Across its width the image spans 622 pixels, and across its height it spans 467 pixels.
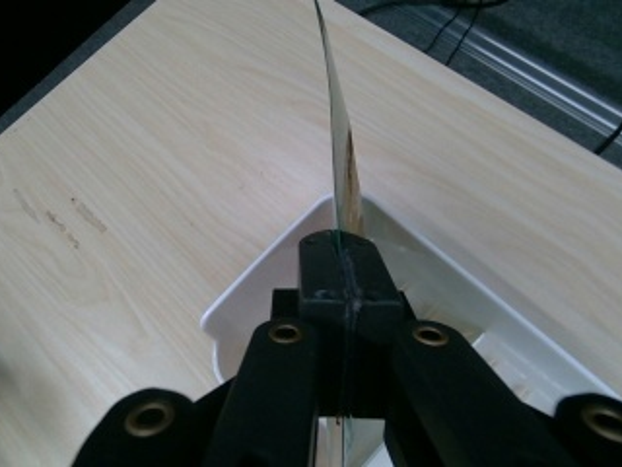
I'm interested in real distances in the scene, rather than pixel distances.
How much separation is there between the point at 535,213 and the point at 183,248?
280 millimetres

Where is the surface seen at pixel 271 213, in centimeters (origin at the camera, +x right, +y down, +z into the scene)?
(-3.4, -1.7, 35.0)

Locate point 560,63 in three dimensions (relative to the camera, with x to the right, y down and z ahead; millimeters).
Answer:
(647, -442, 1121)

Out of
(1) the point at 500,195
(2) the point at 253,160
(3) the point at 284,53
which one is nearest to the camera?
(1) the point at 500,195

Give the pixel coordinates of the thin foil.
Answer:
[337, 125]

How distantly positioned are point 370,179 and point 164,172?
181 millimetres

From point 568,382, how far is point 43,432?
0.358 meters

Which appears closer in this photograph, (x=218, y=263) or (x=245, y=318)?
(x=245, y=318)

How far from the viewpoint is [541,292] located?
314 mm

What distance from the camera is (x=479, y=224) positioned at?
0.335 metres

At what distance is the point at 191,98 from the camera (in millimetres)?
395

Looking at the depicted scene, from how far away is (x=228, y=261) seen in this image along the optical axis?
0.339 meters

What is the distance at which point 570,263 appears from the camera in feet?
1.048

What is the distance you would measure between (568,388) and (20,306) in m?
0.405

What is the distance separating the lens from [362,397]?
0.083 metres

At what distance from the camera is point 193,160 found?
37.3cm

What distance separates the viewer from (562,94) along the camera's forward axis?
1093 millimetres
